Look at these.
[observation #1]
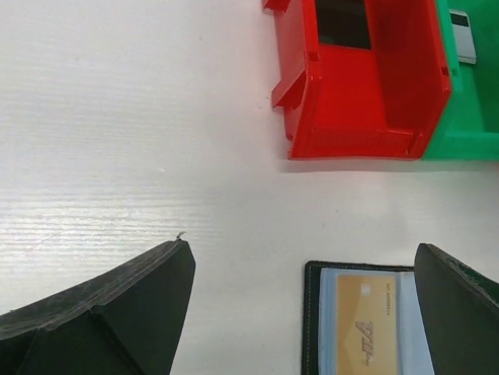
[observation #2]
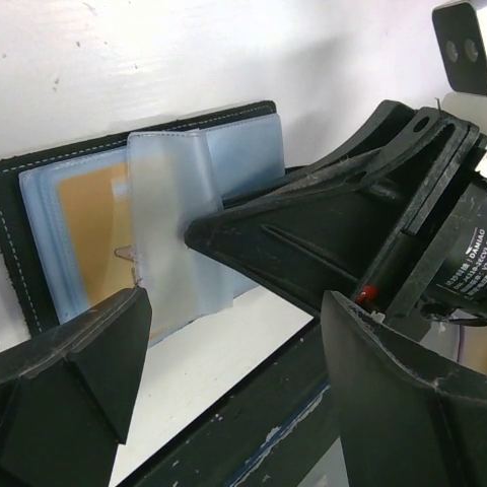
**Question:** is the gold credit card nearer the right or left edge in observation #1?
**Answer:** right

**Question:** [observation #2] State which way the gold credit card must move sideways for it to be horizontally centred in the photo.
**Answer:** right

